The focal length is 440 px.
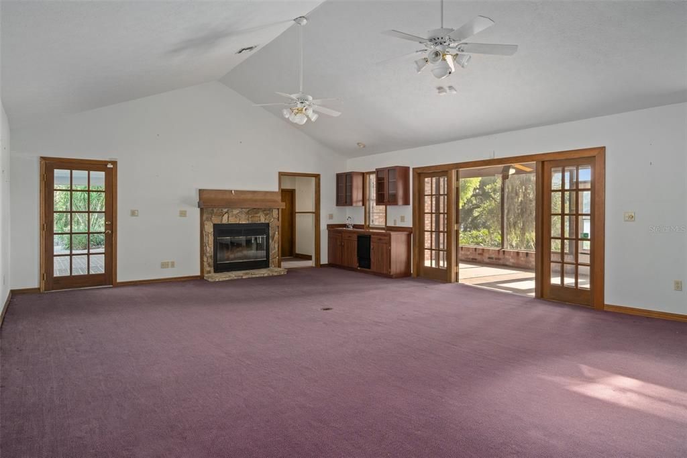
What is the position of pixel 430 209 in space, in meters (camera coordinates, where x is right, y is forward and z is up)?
(1.75, 8.78, 0.38)

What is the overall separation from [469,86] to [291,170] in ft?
15.8

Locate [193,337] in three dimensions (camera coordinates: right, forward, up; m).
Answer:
(-1.60, 4.66, -1.16)

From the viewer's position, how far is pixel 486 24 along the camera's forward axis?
132 inches

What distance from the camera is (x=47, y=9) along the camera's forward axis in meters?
2.96

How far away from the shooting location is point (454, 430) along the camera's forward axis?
267 cm

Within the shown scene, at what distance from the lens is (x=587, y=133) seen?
614 cm

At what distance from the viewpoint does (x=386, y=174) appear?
367 inches

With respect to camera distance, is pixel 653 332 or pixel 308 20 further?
pixel 308 20

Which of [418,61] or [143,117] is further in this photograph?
[143,117]

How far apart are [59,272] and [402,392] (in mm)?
6557

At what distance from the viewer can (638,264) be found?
5.67 m

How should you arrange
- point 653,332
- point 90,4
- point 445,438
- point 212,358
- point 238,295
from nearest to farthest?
point 445,438
point 90,4
point 212,358
point 653,332
point 238,295

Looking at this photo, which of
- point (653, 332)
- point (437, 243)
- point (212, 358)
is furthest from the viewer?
point (437, 243)

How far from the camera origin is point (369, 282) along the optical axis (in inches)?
327

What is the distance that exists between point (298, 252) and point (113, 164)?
5599 millimetres

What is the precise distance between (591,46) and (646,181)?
1991mm

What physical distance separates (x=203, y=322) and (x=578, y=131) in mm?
5730

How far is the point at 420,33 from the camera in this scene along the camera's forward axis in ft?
17.5

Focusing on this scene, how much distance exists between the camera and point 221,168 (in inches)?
350

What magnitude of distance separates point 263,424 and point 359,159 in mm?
8330

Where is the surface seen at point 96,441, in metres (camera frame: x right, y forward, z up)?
(-1.44, 2.55, -1.24)
